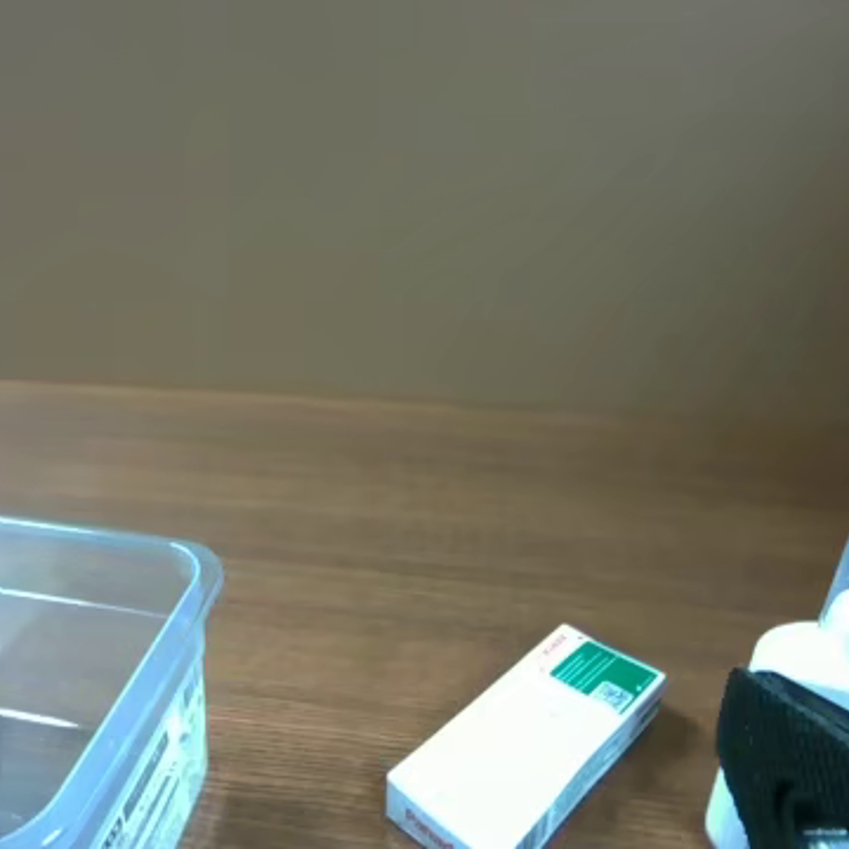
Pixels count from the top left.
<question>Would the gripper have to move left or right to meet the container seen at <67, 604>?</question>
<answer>left</answer>
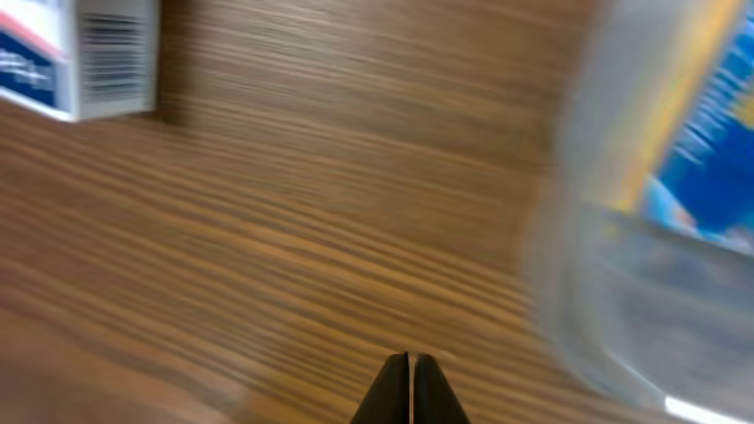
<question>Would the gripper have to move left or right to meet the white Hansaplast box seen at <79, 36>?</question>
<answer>left</answer>
